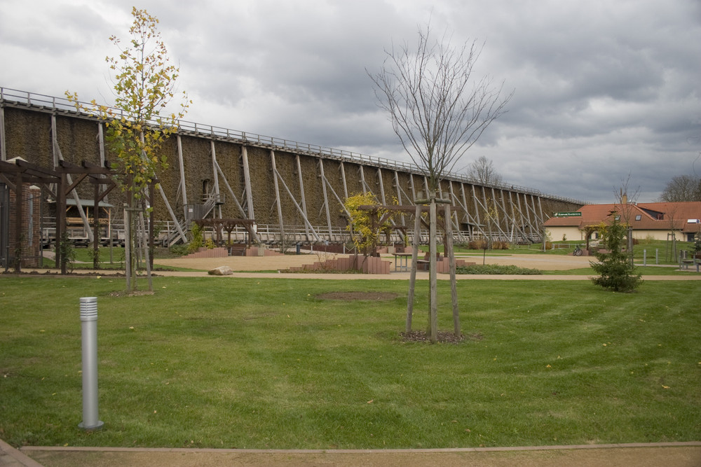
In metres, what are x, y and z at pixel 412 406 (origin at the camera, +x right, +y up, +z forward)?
(0.57, -1.60, 4.90)

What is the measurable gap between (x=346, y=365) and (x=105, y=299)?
6.64 metres

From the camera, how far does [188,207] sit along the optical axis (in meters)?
40.1

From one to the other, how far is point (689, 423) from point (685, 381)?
1386mm

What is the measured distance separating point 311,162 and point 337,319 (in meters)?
46.5

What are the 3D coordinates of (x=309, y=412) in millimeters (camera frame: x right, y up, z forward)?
(-364, -1588, 4707)

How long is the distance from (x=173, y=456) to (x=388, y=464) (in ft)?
5.05

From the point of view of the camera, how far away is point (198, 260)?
28.8 metres

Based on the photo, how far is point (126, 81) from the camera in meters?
11.5

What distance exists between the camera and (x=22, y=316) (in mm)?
8625

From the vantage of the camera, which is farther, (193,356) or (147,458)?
(193,356)

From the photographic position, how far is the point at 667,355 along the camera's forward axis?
6887 millimetres

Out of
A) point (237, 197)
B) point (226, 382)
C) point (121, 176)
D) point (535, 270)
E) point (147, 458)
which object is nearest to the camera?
point (147, 458)

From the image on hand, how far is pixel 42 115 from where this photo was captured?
35.5 meters

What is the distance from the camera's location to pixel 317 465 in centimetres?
370

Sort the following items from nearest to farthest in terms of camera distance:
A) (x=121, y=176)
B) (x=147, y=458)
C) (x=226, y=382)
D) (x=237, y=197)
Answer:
1. (x=147, y=458)
2. (x=226, y=382)
3. (x=121, y=176)
4. (x=237, y=197)

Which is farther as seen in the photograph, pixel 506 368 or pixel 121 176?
pixel 121 176

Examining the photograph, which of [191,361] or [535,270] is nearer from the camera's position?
[191,361]

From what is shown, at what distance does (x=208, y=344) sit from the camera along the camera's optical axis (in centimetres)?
706

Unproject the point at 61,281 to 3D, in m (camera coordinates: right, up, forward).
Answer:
(-7.23, -1.21, 13.24)

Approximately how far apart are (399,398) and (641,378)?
2860 millimetres

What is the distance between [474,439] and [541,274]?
18.1 m

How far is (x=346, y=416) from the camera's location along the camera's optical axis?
4.62m
